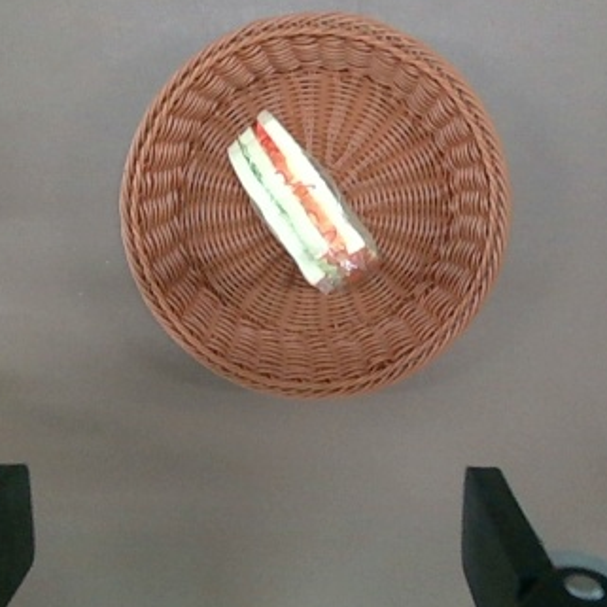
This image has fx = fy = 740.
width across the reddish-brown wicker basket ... 0.29 metres
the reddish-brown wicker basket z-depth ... 0.58 metres
